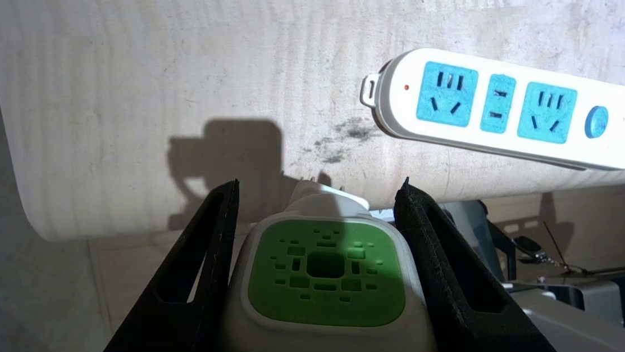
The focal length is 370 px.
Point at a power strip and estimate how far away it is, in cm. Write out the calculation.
Pixel: (454, 99)
Endpoints: (496, 152), (511, 63)
Apparent span = √((511 - 496)² + (152 - 63)²) = 90 px
Physical span ≈ 5.3 cm
Depth = focal length × physical span / apparent span = 370 × 5.3 / 90 = 21.8 cm
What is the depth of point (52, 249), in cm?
100.9
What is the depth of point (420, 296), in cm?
8.4
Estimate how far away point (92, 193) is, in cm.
23.9
